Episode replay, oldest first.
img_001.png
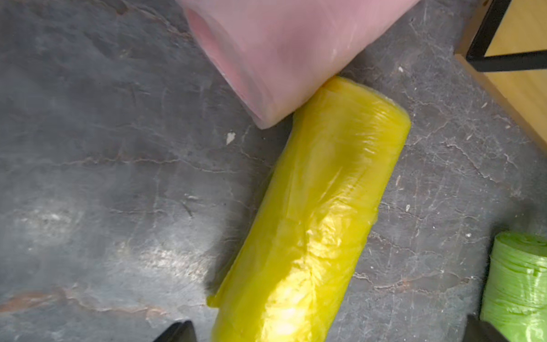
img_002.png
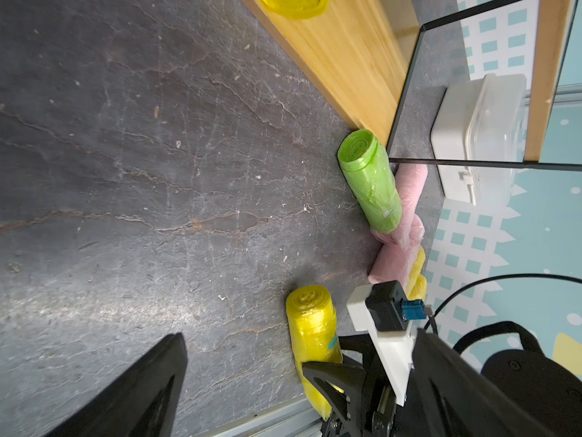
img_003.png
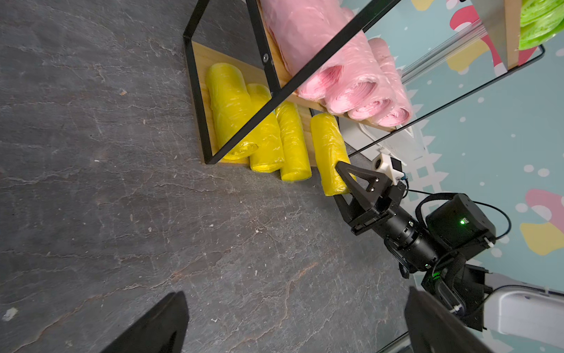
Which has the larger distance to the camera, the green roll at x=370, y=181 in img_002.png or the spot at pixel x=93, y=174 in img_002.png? the green roll at x=370, y=181 in img_002.png
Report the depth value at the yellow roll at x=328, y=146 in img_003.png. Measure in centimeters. approximately 37.2 cm
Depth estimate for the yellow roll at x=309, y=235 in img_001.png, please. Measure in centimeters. approximately 13.2 cm
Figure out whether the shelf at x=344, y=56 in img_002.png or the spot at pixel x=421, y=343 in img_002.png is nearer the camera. the spot at pixel x=421, y=343 in img_002.png
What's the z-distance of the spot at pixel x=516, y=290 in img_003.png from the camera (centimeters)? approximately 28.3 cm
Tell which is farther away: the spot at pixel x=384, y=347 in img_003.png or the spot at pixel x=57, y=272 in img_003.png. the spot at pixel x=384, y=347 in img_003.png
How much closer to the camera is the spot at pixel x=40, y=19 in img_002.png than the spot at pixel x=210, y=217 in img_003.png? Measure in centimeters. 19.4 cm
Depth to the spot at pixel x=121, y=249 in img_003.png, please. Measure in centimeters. approximately 23.9 cm
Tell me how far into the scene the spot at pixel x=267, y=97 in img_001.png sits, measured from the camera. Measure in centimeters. approximately 11.1 cm
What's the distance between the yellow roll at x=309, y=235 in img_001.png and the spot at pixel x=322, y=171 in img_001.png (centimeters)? approximately 2.7 cm
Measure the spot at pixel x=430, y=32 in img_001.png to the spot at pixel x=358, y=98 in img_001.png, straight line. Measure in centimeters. approximately 9.6 cm
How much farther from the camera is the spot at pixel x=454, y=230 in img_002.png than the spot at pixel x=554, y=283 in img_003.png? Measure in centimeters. 20.5 cm
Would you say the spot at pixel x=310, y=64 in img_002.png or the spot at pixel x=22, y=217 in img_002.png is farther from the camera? the spot at pixel x=310, y=64 in img_002.png
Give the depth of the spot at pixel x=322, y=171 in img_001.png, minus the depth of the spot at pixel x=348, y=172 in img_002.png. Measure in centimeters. -14.6 cm
